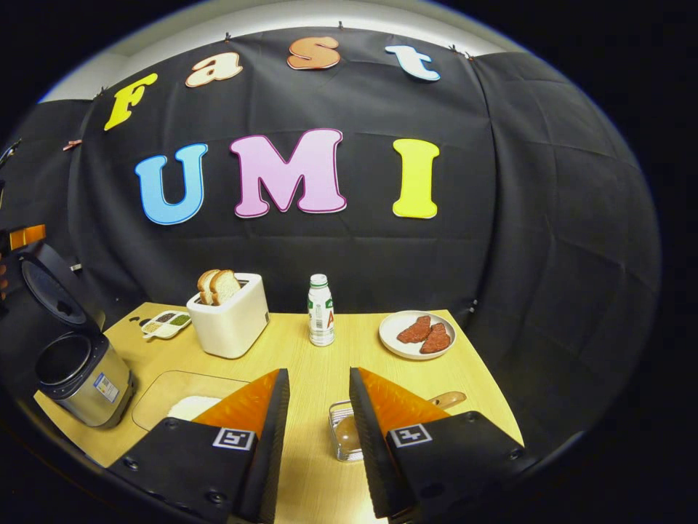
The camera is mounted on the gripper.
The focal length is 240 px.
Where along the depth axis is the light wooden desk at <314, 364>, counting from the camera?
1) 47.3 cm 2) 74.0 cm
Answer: 1
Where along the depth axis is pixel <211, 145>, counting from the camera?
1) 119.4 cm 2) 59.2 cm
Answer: 2
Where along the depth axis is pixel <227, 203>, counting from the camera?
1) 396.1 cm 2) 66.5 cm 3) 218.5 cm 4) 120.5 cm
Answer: 2
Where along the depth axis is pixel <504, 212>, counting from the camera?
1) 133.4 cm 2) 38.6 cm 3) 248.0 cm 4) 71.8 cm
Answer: 4
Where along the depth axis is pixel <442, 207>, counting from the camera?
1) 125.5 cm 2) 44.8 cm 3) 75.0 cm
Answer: 3
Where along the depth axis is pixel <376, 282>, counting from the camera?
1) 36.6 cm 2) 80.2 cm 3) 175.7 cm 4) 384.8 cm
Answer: 2
